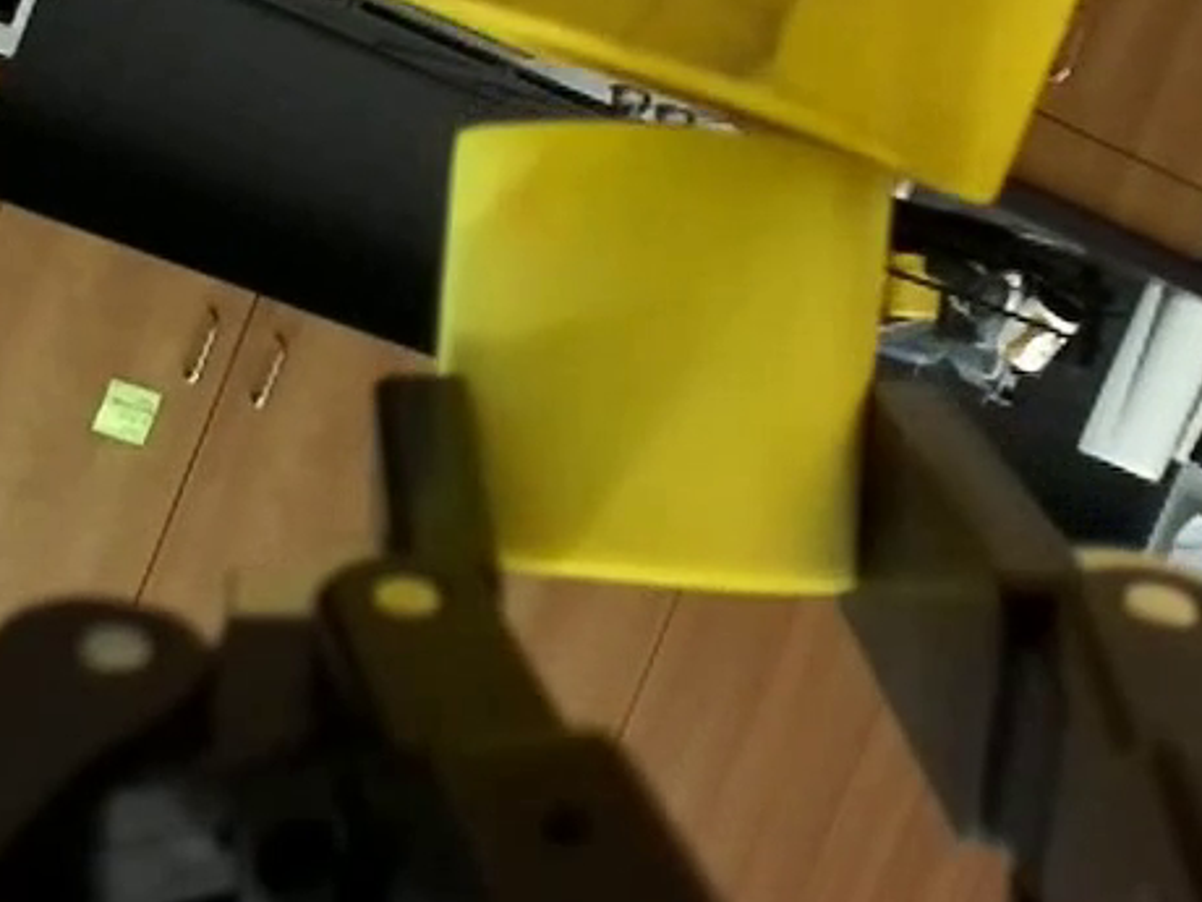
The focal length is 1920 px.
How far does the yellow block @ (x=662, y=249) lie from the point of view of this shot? 6.2 inches
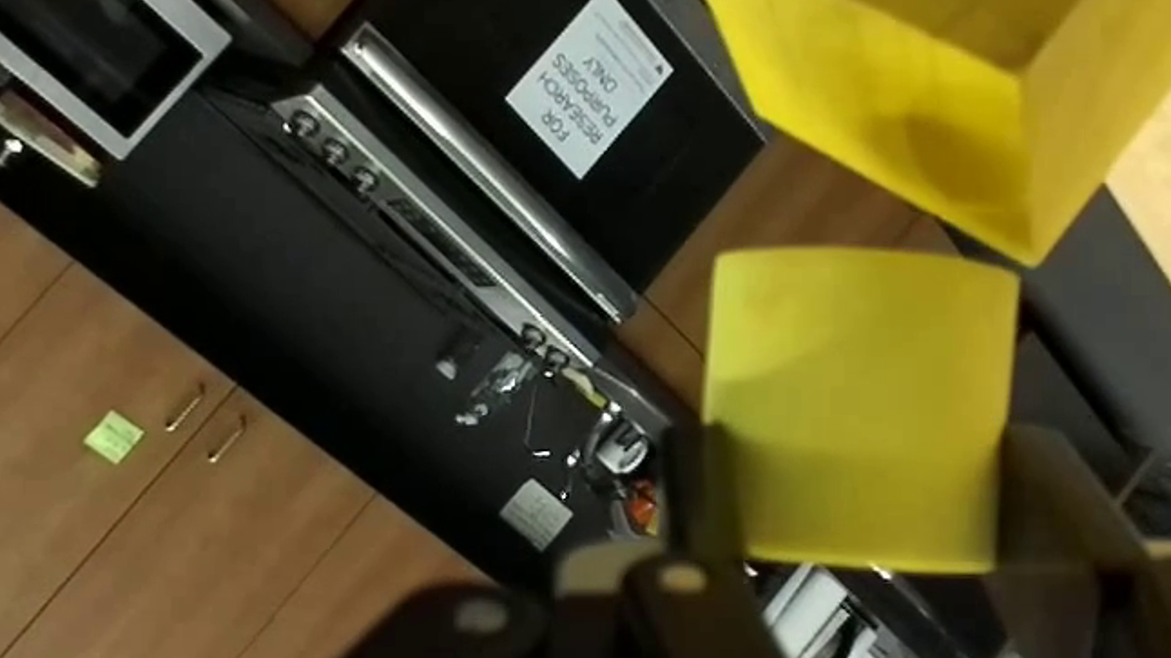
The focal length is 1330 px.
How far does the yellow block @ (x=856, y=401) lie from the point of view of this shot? 6.1 inches
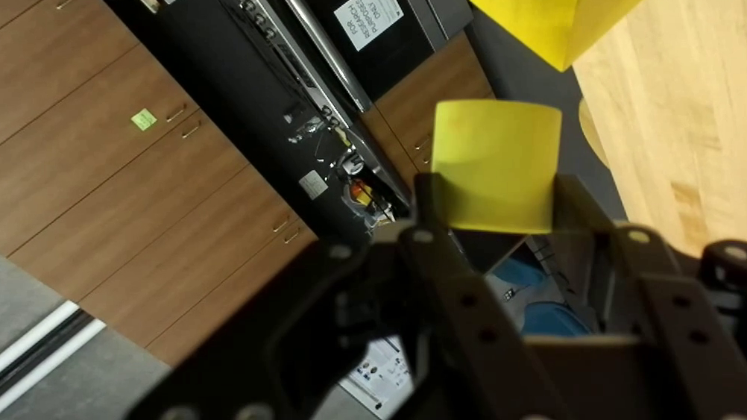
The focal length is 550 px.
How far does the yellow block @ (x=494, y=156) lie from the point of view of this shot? 6.1 inches
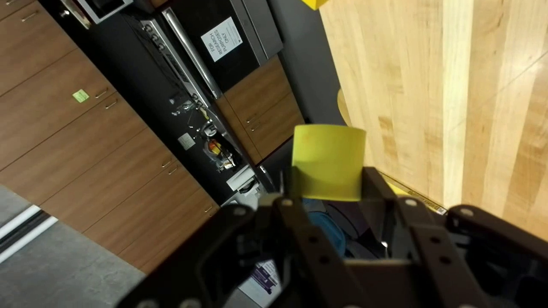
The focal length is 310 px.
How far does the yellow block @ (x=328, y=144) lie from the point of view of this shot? 6.1 inches
